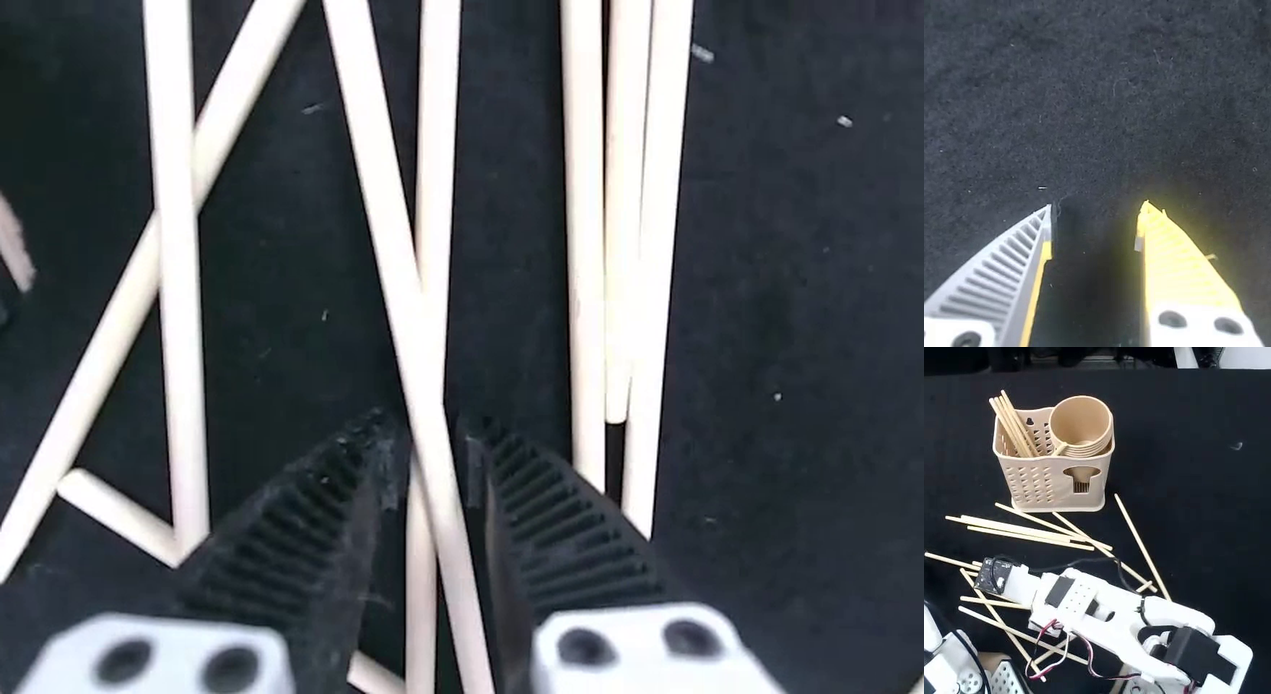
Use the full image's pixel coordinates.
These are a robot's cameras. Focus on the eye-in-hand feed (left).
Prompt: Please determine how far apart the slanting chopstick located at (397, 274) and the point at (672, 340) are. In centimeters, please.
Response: Approximately 4.9 cm.

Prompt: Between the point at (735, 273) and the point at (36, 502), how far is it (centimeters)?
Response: It comes to 13.1 cm.

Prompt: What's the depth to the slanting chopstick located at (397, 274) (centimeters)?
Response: Somewhere near 10.7 cm.

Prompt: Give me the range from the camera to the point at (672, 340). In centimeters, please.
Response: Approximately 11.5 cm.

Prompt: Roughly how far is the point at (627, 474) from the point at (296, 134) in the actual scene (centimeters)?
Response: Just about 8.3 cm.

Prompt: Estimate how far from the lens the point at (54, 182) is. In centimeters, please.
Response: Estimated at 10.5 cm.

